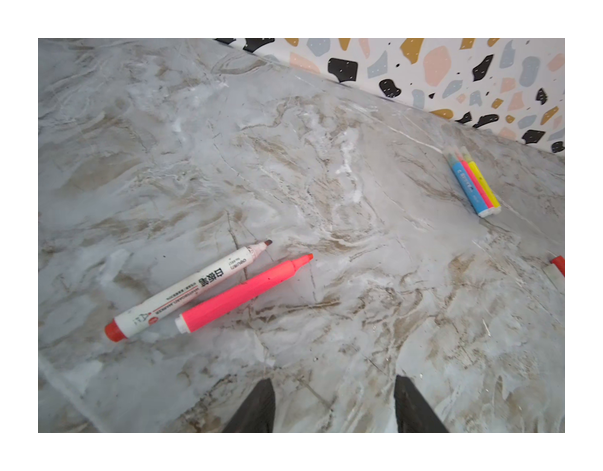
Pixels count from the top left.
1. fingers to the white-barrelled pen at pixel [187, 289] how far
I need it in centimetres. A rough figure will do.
15 cm.
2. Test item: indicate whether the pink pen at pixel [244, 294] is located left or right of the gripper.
Left.
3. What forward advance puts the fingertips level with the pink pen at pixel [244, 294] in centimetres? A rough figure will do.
11 cm.
